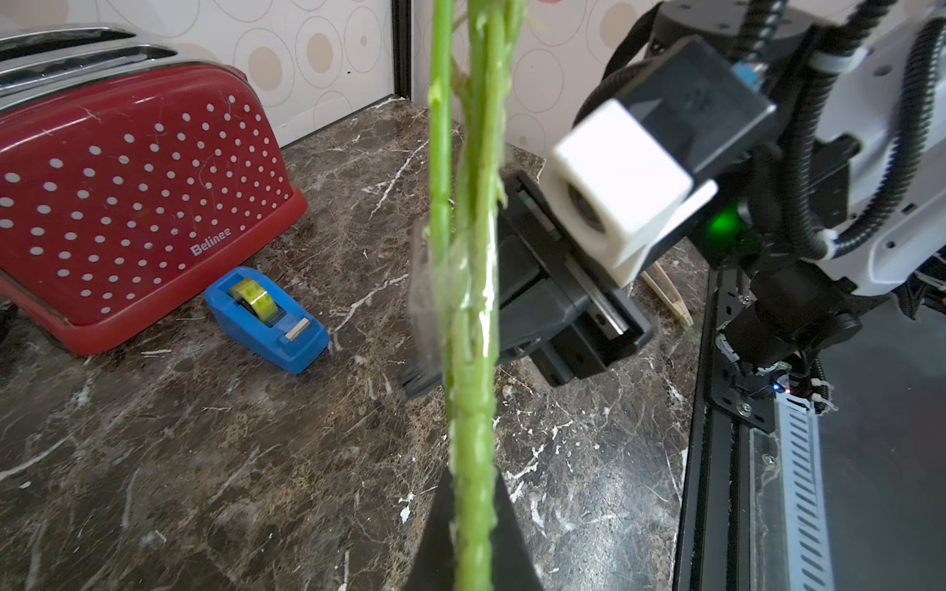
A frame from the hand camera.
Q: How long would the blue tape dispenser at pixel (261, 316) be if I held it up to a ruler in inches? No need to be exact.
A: Roughly 5 inches.
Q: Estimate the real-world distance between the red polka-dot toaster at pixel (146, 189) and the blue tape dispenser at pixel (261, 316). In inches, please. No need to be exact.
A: Roughly 5 inches.
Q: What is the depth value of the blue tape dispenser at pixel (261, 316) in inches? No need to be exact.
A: Roughly 13 inches.
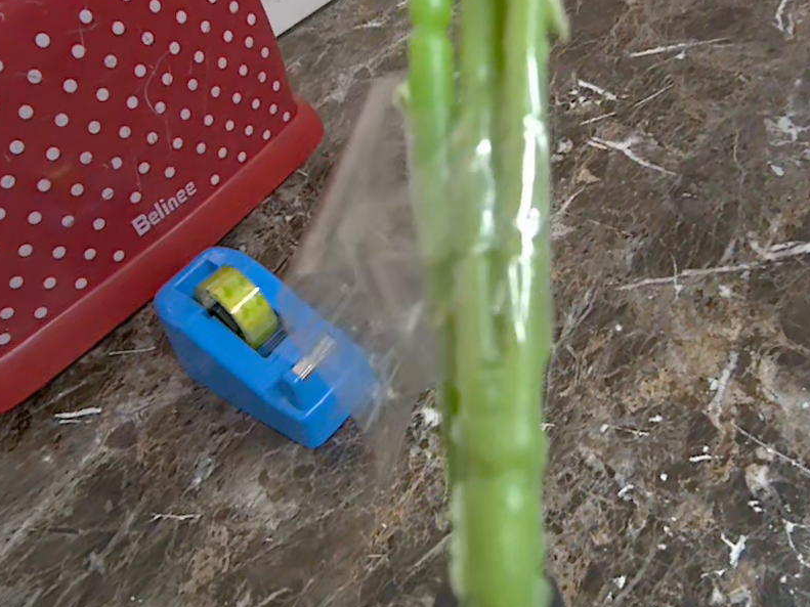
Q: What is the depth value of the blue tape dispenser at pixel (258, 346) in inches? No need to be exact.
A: Roughly 14 inches.
